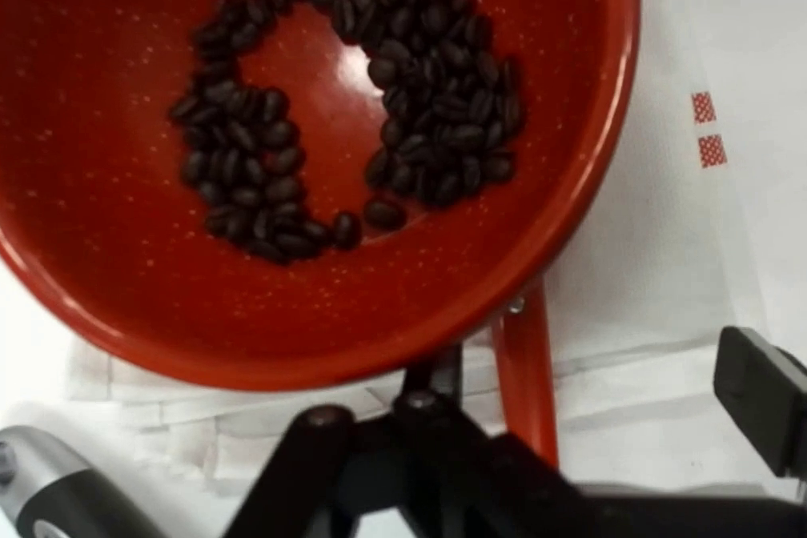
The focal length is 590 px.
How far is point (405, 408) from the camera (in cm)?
12.0
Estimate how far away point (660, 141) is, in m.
0.192
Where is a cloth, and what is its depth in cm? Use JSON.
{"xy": [640, 272], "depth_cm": 19.0}
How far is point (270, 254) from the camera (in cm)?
18.6
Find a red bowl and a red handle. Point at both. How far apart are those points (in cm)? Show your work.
Red bowl: pixel (167, 313), depth ≈ 15.7 cm
Red handle: pixel (527, 368), depth ≈ 17.6 cm
Gap across the image ≈ 9.9 cm
Depth gap = 17.6 - 15.7 = 1.9 cm
Total distance = √(gap across the image² + depth gap²) = √(9.9² + 1.9²) = 10.1 cm
